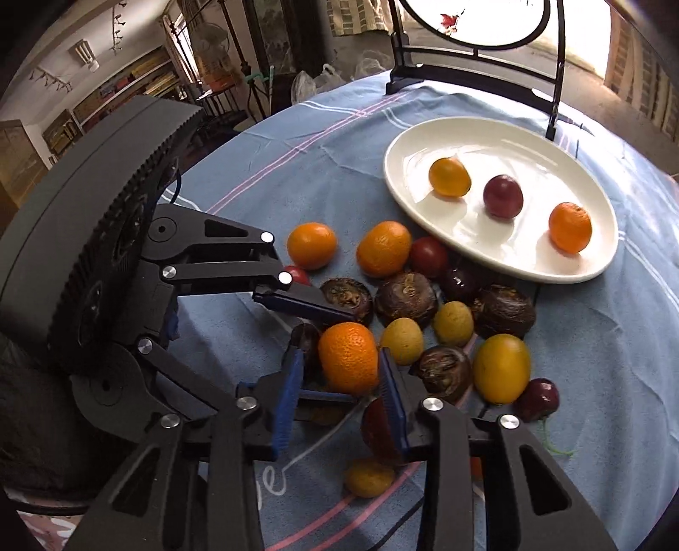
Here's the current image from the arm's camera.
### Does the camera see the point at (538, 178) from a shorter distance than the point at (220, 256)? Reply YES or NO.
NO.

### Give me the range from the camera to the point at (362, 259).
0.183 meters.

### How far away from the viewer does the point at (284, 231) sit?
0.246 meters.

### Tell me how far into the scene the point at (215, 344) sits, measured from the camera.
0.183 meters.

